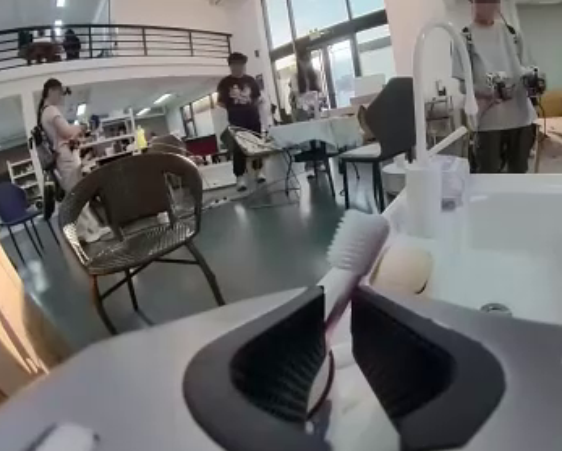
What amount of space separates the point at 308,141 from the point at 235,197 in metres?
1.18

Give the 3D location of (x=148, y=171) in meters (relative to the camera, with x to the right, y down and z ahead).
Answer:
(-0.569, -0.206, 1.001)

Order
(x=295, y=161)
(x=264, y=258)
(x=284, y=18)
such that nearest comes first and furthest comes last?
1. (x=264, y=258)
2. (x=295, y=161)
3. (x=284, y=18)

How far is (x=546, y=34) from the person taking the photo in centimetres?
169.5

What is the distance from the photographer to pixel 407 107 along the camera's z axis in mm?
1092

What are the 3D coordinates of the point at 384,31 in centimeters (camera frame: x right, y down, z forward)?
(196.9, -392.4, 364.7)

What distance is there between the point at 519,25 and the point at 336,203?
4.55 m

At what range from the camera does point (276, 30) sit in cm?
516.9

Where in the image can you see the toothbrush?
(350, 252)

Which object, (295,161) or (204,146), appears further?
(204,146)

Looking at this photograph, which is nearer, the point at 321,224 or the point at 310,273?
the point at 310,273

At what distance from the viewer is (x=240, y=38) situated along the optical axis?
225.67 inches

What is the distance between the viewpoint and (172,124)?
5.93m

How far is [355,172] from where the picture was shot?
98.38 inches

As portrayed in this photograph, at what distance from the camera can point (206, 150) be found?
4023 millimetres

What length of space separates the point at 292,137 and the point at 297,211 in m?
0.65

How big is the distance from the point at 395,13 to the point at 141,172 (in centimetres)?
506.2

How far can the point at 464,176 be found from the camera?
15.59 inches
